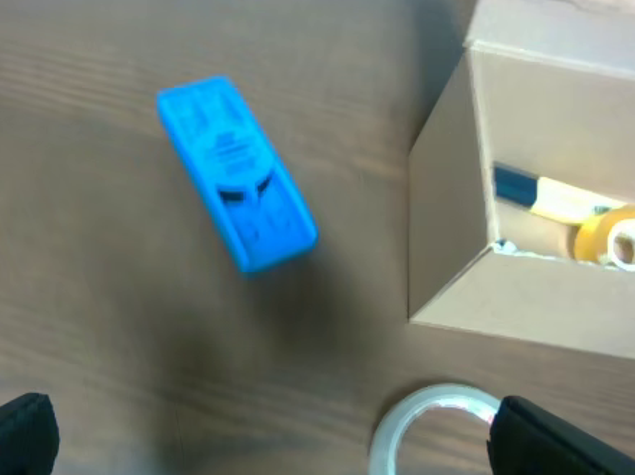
On the wrist cam picture, the cardboard at (598, 111) is away from where the fingers aim, vertically, by 2.5 centimeters up.
Relative to the jaws, the side-to-side position of the cardboard at (598, 111) is 20.8 centimeters to the right.
